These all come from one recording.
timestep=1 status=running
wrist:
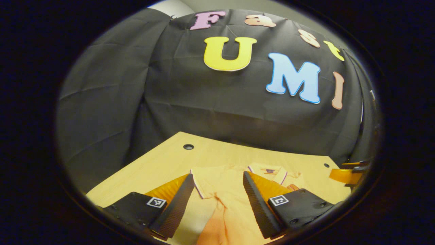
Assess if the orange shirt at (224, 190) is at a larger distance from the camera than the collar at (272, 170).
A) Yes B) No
B)
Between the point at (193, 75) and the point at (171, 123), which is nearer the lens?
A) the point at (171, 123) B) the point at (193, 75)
B)
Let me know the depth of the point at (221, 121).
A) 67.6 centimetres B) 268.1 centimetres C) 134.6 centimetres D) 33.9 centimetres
A)
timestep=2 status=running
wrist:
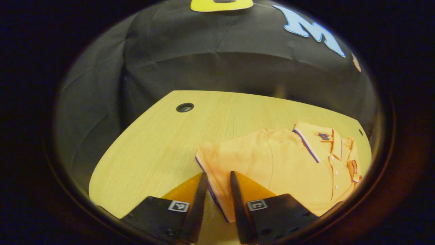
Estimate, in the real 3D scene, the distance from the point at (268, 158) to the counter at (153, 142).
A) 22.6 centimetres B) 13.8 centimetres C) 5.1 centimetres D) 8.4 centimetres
A)
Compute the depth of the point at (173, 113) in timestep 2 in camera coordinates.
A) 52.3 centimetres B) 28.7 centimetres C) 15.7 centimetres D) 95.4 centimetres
B)
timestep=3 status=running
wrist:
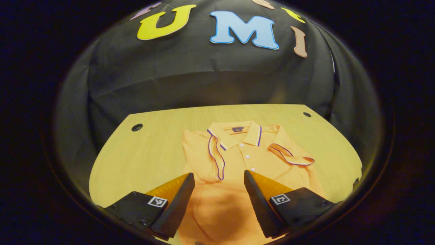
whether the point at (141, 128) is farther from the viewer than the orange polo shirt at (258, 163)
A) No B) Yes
B)
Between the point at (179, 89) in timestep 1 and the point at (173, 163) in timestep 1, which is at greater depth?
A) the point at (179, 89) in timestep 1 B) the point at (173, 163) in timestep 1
A)
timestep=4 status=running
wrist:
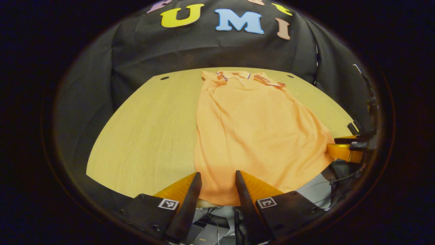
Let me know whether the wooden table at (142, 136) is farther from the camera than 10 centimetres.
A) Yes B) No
A)
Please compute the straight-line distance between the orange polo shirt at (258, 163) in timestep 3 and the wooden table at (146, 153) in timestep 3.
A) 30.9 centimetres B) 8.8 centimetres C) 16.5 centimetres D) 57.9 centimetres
A)
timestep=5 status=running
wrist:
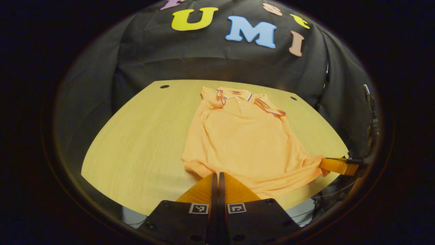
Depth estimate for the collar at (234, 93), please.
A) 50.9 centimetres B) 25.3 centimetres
A)
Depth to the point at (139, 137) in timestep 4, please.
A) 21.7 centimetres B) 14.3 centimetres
A)
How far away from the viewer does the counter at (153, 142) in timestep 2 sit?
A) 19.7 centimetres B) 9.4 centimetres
A)
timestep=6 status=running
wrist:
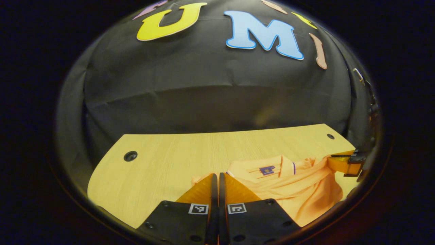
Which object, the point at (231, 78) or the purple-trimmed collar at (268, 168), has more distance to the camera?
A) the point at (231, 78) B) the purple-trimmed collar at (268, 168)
A)
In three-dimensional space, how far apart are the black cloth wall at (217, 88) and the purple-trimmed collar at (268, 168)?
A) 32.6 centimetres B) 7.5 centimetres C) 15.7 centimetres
A)
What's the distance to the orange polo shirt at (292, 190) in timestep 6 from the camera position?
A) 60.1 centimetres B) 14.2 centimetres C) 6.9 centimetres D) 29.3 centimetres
B)
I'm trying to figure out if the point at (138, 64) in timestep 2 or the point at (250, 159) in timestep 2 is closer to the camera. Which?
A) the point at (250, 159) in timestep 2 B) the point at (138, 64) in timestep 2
A)
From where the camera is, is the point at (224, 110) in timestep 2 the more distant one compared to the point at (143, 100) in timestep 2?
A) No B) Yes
A)
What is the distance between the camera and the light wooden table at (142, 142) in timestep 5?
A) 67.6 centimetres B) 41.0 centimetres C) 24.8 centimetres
C)
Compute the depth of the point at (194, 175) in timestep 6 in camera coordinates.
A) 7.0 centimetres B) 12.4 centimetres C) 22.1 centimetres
C)
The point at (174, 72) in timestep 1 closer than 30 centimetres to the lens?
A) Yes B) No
B)
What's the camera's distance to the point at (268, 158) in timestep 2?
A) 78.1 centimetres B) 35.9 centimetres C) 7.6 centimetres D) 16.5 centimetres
D)
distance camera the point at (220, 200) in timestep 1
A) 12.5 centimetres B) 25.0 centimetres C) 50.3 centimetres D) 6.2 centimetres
B)
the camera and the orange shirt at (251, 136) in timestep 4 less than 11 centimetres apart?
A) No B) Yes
A)
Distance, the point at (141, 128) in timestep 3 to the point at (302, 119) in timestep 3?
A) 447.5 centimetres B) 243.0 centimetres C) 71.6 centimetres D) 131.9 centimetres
C)
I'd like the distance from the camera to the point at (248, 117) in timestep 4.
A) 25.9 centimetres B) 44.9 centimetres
A)
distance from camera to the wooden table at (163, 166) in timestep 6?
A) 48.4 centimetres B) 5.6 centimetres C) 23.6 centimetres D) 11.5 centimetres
C)
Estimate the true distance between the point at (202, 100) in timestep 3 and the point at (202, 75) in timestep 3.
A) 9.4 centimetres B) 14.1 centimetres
B)
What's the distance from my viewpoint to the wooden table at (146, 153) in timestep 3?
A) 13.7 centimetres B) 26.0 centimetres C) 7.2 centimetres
B)
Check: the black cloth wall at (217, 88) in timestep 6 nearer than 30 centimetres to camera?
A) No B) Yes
A)
